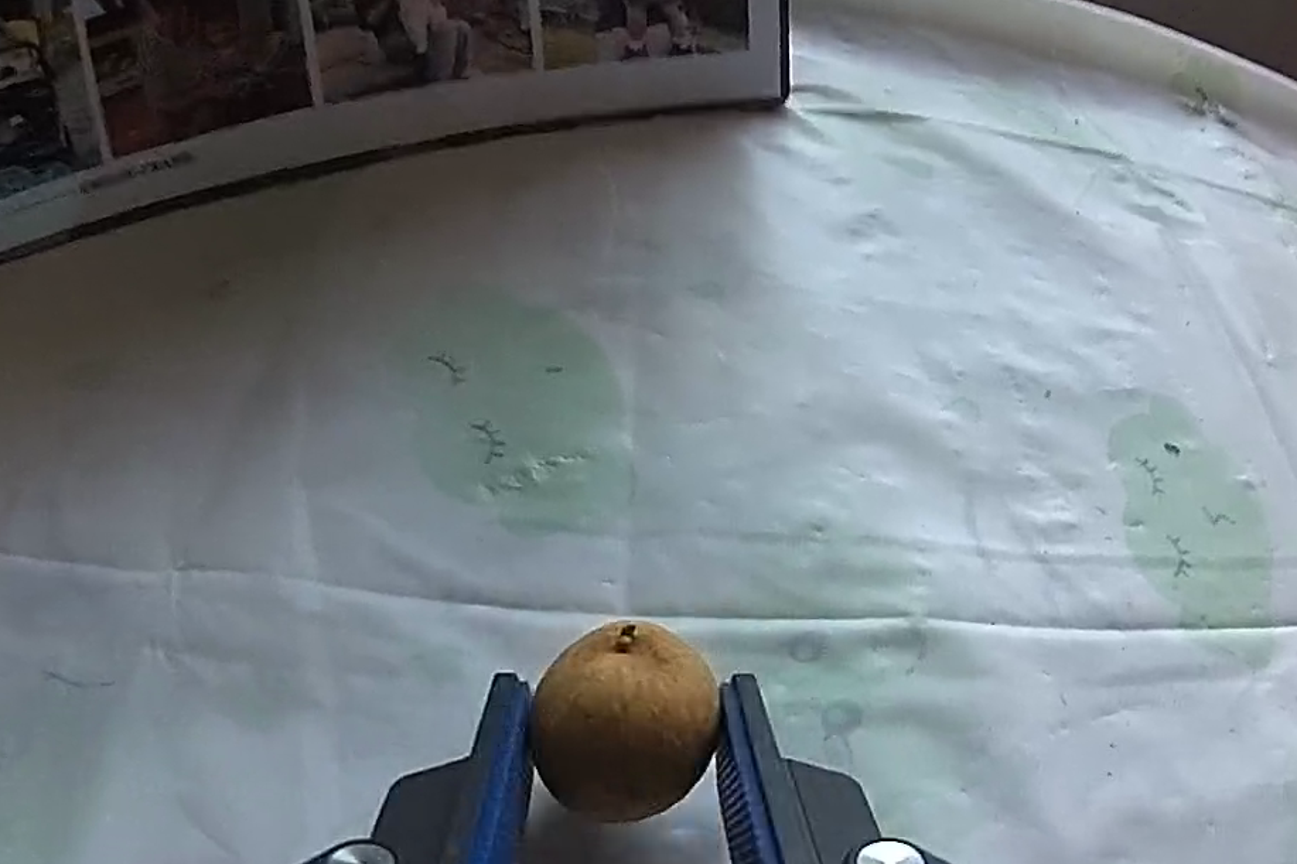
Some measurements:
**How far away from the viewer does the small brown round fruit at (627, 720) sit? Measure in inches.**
4.1 in from the camera.

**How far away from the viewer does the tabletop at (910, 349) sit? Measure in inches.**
7.5 in from the camera.

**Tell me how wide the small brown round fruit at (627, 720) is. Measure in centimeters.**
Something like 2.4 cm.

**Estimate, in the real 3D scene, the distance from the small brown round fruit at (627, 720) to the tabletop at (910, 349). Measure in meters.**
My estimate is 0.124 m.

